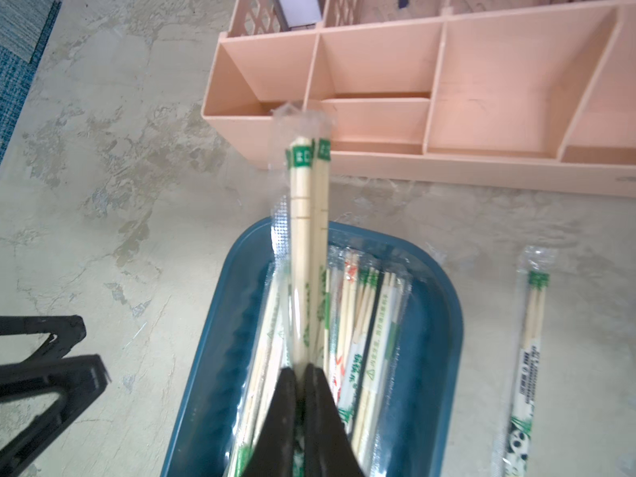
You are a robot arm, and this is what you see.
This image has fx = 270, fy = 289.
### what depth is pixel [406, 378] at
~219 millimeters

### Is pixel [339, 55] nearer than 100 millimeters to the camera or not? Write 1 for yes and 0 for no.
0

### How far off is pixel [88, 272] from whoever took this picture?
~325 millimeters

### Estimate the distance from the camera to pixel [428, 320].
~208 millimeters

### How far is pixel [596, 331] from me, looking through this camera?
~204 millimeters

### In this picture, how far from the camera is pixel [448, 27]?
~174 millimeters

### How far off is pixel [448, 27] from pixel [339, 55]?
~72 millimeters

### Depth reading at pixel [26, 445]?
~92 millimeters

